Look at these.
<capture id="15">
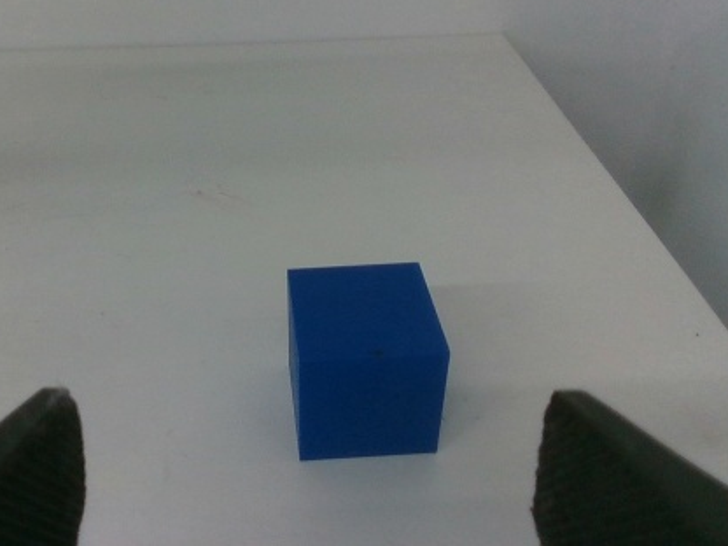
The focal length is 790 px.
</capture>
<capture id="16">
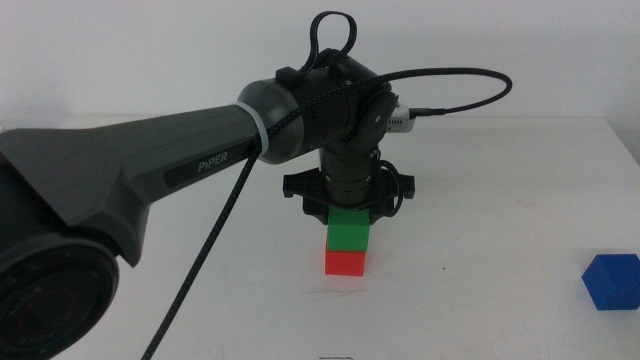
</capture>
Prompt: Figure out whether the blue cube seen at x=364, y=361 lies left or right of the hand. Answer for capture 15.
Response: right

